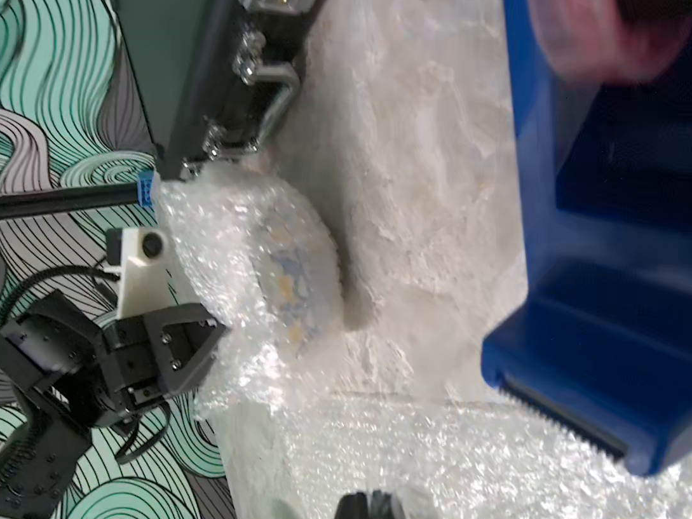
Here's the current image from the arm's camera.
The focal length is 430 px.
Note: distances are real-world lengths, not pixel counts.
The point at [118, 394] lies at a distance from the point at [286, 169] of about 8.2 inches.
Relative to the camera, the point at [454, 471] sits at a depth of 8.7 inches.
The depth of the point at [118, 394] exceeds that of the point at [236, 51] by 3.0 inches.
